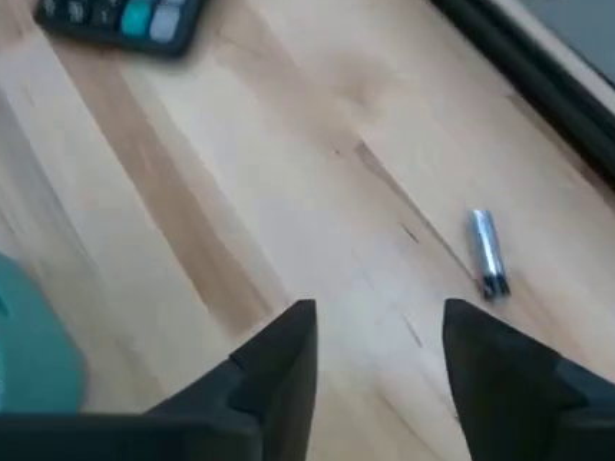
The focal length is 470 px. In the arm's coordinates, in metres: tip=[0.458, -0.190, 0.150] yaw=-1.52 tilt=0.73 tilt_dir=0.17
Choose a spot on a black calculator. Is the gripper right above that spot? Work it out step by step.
Black calculator: at (138, 16)
Spot straight below the gripper: (383, 377)
Offset right in the picture: about -0.154 m
Offset up in the picture: about 0.231 m
Picture right, in the arm's axes = (cos(yaw), sin(yaw)) = (cos(-1.52), sin(-1.52)) = (0.051, -0.999)
Picture up, in the arm's axes = (-sin(yaw), cos(yaw)) = (0.999, 0.051)
Move = offset right * picture right + offset up * picture up = -0.154 * (0.051, -0.999) + 0.231 * (0.999, 0.051) = (0.223, 0.166) m
Goal = tip + move = (0.458, -0.190) + (0.223, 0.166) = (0.681, -0.024) m
Length of the move = sqrt(0.223^2 + 0.166^2) = 0.278 m
Lined up (within 0.02 m)? 0.278 >= 0.02, so no
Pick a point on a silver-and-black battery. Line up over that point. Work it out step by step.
Silver-and-black battery: at (495, 288)
Spot straight below the gripper: (383, 377)
Offset right in the picture: about 0.061 m
Offset up in the picture: about 0.044 m
Picture right, in the arm's axes = (cos(yaw), sin(yaw)) = (cos(-1.52), sin(-1.52)) = (0.051, -0.999)
Picture up, in the arm's axes = (-sin(yaw), cos(yaw)) = (0.999, 0.051)
Move = offset right * picture right + offset up * picture up = 0.061 * (0.051, -0.999) + 0.044 * (0.999, 0.051) = (0.047, -0.059) m
Goal = tip + move = (0.458, -0.190) + (0.047, -0.059) = (0.505, -0.249) m
Length of the move = sqrt(0.047^2 + (-0.059)^2) = 0.075 m
Already lined up (within 0.02 m)? 0.075 >= 0.02, so no
